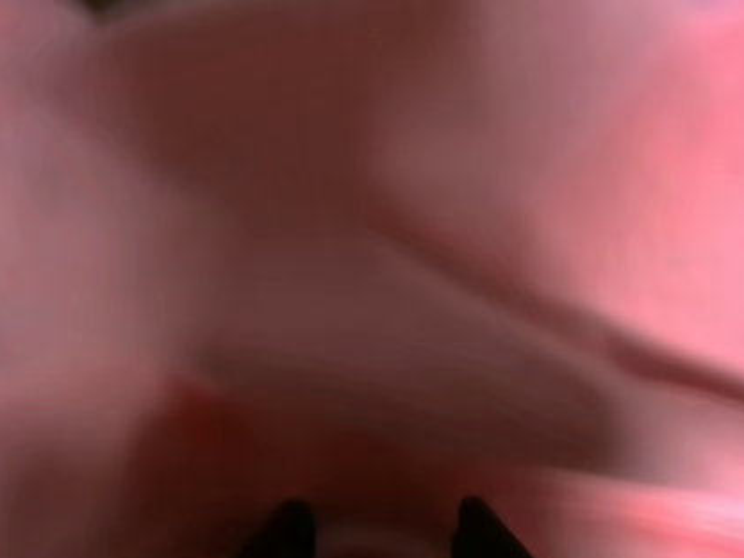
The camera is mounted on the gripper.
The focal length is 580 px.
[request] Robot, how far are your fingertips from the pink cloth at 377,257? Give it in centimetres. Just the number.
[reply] 4.5
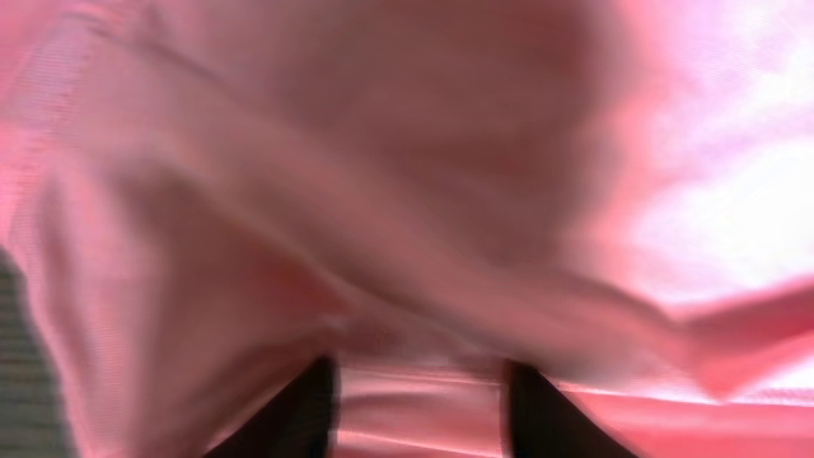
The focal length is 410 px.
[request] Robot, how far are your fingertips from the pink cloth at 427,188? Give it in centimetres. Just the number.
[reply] 4.3
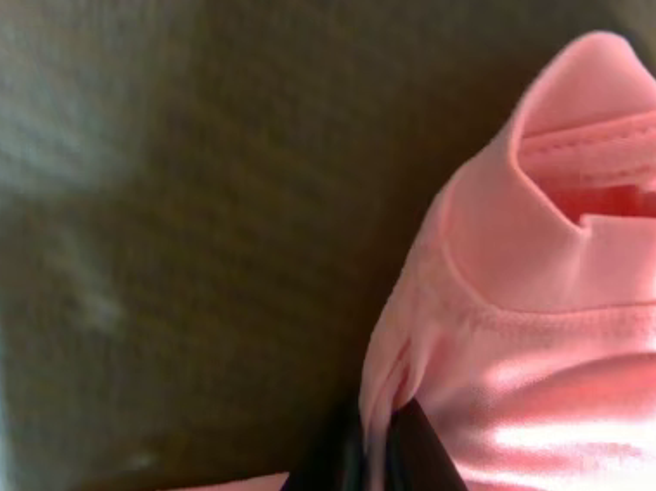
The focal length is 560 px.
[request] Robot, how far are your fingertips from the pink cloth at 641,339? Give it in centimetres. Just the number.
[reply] 5.5
